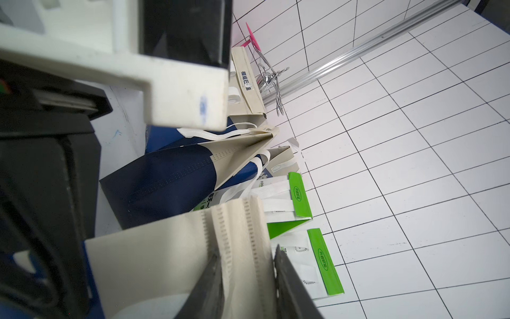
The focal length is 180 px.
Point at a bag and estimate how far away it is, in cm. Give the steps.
Position in the image: (156, 188)
Endpoints: (186, 145), (202, 199)
Size in pixels = sqrt((202 - 186)^2 + (199 - 145)^2) = 56 px
Actual size ≈ 7.2 cm
Depth = focal length * actual size / size in pixels = 180 * 7.2 / 56 = 23.1 cm
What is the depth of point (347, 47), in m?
0.68
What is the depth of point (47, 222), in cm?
7.9
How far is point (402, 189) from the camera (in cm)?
48.7
